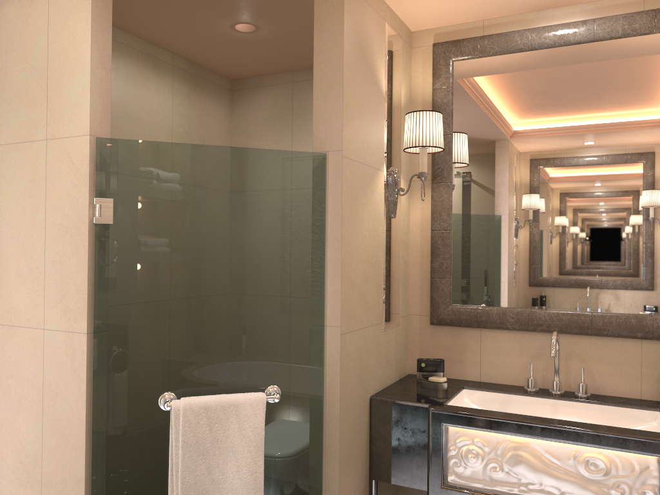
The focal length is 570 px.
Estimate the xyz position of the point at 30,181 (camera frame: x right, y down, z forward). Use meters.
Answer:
(-1.02, -0.22, 1.95)

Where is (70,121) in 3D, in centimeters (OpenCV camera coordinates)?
(-85, -41, 186)

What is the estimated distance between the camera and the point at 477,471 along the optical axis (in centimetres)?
208

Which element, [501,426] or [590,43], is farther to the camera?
[590,43]

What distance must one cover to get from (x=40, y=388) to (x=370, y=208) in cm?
135

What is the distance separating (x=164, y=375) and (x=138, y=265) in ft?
3.21

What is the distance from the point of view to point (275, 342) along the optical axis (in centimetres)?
488

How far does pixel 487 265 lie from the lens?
2.56 metres

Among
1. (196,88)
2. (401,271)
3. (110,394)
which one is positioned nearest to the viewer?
(401,271)

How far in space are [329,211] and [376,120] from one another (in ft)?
1.67

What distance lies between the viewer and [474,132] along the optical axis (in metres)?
2.59

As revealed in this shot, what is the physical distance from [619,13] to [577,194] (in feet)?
2.49

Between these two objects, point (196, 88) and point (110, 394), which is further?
point (110, 394)

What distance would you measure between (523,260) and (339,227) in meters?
0.93

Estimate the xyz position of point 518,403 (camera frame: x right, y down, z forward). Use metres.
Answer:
(0.79, 0.65, 2.38)

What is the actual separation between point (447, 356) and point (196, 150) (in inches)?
140

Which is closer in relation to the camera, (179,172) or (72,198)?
(72,198)

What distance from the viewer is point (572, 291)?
2.40 m

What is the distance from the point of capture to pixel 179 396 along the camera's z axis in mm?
4785

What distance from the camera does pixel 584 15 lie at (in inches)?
95.0

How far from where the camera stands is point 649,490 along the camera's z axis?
184 cm

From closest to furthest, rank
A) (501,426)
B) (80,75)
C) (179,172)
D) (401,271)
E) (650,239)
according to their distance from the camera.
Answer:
1. (80,75)
2. (501,426)
3. (650,239)
4. (401,271)
5. (179,172)

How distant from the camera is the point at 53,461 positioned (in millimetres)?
1880
